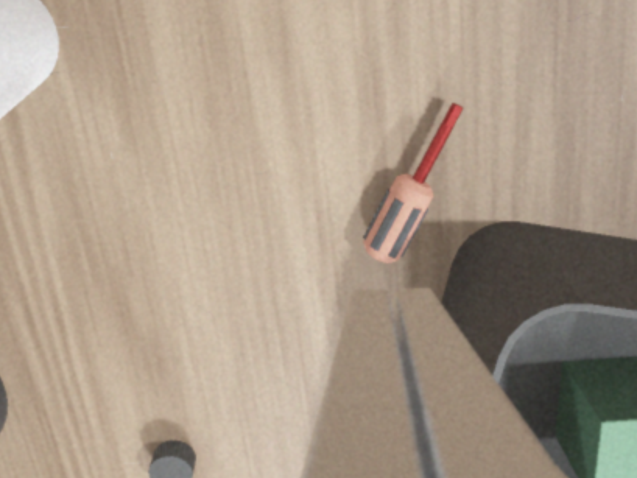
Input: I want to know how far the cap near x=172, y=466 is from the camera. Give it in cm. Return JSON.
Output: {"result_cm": 36.1}
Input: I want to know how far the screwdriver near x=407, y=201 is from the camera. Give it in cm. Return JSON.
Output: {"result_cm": 29.6}
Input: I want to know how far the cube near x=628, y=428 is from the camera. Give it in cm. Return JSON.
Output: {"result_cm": 30.9}
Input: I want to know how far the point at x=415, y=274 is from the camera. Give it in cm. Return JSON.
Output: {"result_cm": 33.3}
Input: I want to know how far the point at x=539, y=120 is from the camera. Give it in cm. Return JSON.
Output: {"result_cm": 30.2}
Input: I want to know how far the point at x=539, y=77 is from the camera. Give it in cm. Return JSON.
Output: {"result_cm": 29.4}
